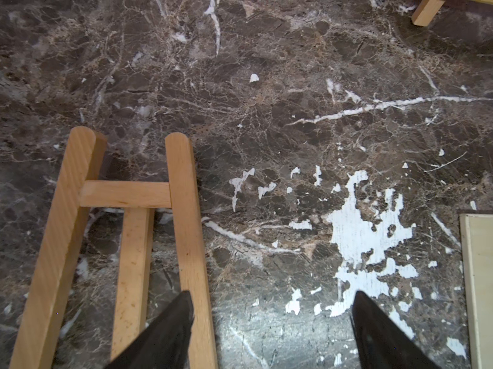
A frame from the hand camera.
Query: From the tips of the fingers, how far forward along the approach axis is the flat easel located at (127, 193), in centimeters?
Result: 7.4 centimeters
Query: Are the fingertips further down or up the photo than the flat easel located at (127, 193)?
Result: down
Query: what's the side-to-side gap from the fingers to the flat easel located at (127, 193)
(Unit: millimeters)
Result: 109 millimeters to the left
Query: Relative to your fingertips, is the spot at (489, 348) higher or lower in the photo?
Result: lower
